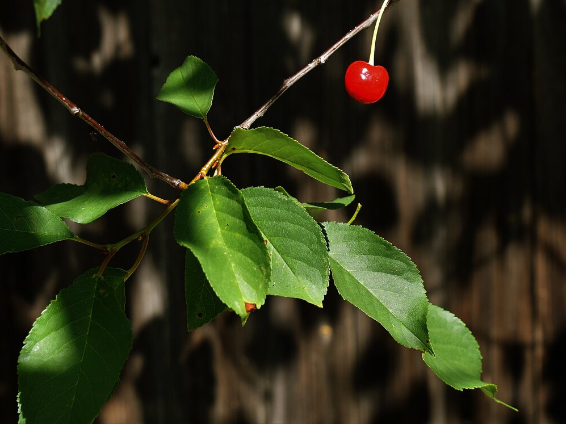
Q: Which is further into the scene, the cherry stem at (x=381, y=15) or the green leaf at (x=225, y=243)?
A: The cherry stem
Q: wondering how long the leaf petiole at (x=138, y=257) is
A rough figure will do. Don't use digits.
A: Two centimetres
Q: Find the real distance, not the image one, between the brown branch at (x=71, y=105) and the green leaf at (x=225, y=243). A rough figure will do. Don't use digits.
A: Eight centimetres
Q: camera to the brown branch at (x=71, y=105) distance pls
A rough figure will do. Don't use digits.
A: Thirty-three centimetres
